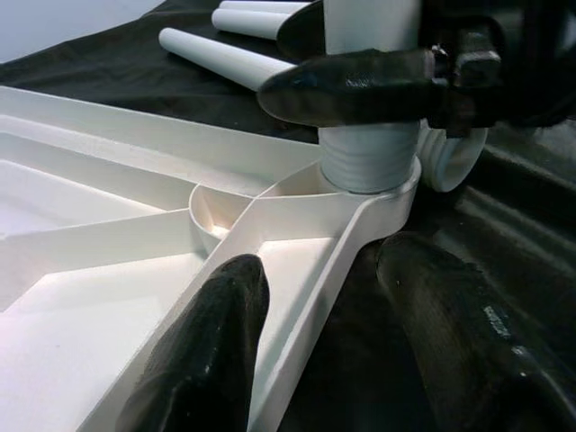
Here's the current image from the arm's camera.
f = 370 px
Input: How far does the spot at pixel (415, 187) sit from the spot at pixel (478, 329)?
A: 11.0in
B: 5.4in
C: 22.8in
Output: B
Input: Need to know if the spot at pixel (339, 18) is further from the camera than the spot at pixel (478, 329).
A: Yes
B: No
Output: A
Input: Range to the spot at pixel (415, 187)?
A: 2.3in
B: 7.4in
C: 4.2in
D: 13.2in
Output: B
Input: Tell me how far into the scene the spot at pixel (442, 77) sits, measured from the camera.
A: 5.0in
B: 8.3in
Output: A
Input: What depth does the camera see the spot at pixel (409, 241) at?
A: 1.8in
B: 7.4in
C: 15.2in
D: 3.6in
Output: D
Input: Relative to the camera, is the spot at pixel (233, 52) nearer than the spot at pixel (416, 167)?
A: Yes
B: No
Output: B
